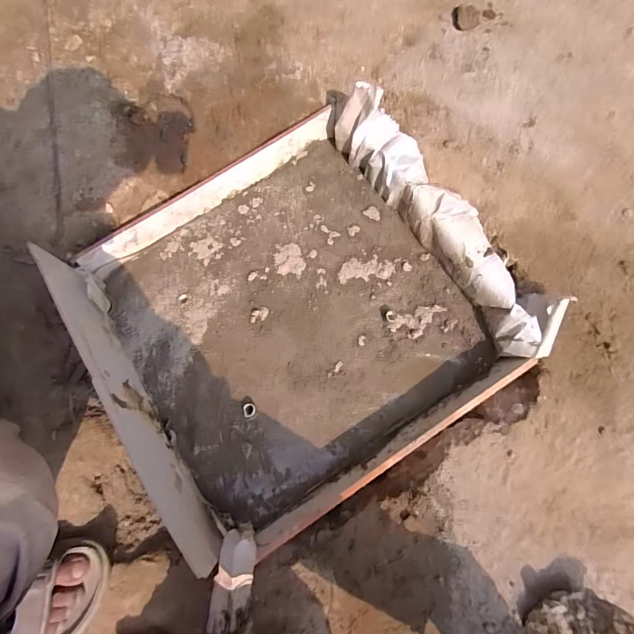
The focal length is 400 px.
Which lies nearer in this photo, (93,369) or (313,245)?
(93,369)

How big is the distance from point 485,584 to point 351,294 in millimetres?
423

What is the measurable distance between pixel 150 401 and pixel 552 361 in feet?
1.920

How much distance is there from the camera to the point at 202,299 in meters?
0.634

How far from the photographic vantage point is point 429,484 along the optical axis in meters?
0.554

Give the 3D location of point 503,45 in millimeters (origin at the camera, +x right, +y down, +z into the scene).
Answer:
(347, -513, 779)

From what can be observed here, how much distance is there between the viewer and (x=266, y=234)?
0.679m

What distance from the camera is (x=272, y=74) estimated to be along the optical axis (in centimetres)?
71.5

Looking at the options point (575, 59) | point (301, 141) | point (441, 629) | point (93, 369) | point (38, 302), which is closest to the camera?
point (93, 369)

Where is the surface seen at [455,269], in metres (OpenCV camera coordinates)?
(0.215, -0.076, 0.651)

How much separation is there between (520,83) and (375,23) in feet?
0.974

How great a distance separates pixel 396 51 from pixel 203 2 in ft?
1.250

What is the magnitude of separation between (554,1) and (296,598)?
1135mm

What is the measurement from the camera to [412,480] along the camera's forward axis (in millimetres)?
566

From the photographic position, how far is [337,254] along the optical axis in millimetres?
680

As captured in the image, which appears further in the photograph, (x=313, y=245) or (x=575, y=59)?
(x=575, y=59)

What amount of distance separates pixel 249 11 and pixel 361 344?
668mm

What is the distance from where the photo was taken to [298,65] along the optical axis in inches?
27.98

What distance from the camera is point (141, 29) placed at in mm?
704

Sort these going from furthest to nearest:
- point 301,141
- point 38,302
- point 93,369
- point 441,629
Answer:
point 301,141 > point 38,302 > point 441,629 > point 93,369

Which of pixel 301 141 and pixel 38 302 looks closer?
pixel 38 302

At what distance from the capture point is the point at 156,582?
1.607 feet

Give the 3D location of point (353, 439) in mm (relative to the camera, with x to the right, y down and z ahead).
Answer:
(52, 178, 600)
